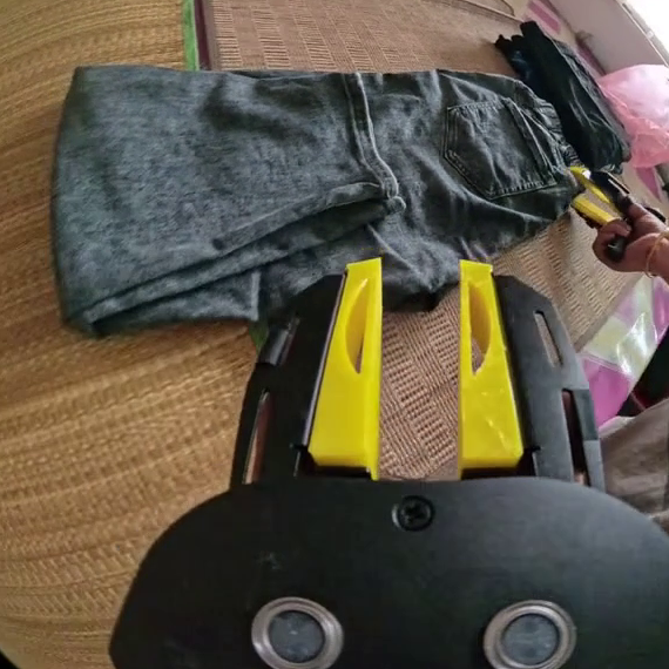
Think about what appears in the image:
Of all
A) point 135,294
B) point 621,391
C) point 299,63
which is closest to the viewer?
point 135,294

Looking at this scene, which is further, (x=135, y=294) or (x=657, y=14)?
(x=657, y=14)

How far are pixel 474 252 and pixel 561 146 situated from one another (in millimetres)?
309

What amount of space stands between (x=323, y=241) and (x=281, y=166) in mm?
95

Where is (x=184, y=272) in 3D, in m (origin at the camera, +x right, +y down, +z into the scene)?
(-0.136, -0.048, 0.285)

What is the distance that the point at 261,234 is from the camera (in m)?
0.31

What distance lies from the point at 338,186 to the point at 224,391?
23.6cm

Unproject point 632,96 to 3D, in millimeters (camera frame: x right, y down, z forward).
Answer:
(820, -650, 502)

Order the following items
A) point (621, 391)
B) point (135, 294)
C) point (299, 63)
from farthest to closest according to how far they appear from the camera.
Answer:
point (621, 391) → point (299, 63) → point (135, 294)

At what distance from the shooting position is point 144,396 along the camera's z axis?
0.26m

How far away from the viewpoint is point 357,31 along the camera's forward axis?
0.39 m

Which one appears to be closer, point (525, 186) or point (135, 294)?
point (135, 294)

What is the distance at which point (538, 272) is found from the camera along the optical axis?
0.43 metres

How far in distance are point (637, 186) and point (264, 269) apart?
104.1 centimetres

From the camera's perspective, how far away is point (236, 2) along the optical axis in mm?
325

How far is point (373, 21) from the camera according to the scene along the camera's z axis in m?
0.40

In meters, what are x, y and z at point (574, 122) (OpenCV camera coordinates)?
(0.473, -0.418, 0.449)

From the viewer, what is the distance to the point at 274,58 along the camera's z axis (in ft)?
1.10

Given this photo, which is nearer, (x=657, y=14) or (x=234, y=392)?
(x=234, y=392)

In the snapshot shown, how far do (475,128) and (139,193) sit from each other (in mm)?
438

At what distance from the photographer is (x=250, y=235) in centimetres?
30.6

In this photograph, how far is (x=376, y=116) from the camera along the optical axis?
0.36 metres

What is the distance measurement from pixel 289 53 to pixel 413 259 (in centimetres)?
32.9
